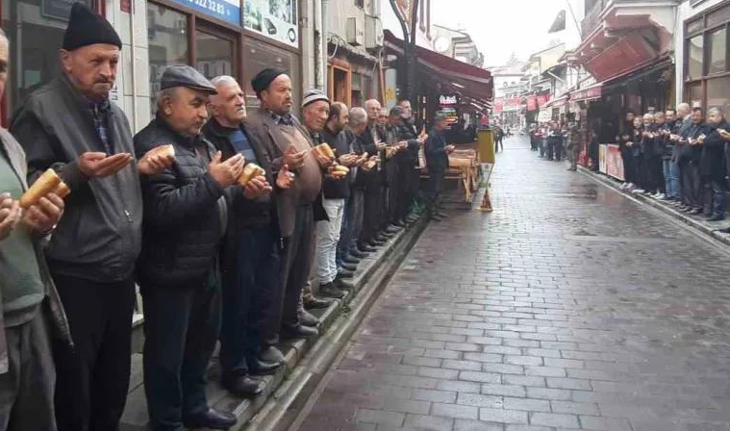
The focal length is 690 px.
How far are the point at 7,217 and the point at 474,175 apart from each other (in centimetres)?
1575

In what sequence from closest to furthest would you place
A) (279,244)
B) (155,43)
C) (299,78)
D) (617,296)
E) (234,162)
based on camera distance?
(234,162), (279,244), (155,43), (617,296), (299,78)

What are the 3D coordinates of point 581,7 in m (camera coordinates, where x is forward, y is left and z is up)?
(32.82, -10.18, 9.83)

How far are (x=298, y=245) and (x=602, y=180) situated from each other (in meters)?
18.8

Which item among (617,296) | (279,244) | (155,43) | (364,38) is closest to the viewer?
(279,244)

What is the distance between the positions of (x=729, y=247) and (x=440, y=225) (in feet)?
15.4

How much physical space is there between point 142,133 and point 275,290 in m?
1.67

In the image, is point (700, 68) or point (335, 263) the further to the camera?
point (700, 68)

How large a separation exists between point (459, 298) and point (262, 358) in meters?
3.18

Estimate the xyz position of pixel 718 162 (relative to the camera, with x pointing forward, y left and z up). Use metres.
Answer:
(12.00, -6.00, 0.91)

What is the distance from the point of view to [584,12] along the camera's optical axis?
3186cm

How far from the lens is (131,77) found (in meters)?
5.58

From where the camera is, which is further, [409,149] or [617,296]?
[409,149]

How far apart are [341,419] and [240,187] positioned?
5.47ft

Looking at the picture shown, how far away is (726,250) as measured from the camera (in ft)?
34.1

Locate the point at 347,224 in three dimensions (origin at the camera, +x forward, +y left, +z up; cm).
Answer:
(822, 21, -11)

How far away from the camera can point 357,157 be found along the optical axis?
7.47 metres

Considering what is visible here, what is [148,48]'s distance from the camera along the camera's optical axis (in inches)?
240

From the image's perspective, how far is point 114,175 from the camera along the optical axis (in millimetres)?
2865

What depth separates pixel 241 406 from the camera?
4.31 meters

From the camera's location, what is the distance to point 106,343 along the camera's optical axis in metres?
3.05

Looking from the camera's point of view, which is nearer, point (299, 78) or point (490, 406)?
point (490, 406)

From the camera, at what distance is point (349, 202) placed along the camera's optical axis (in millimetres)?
8209
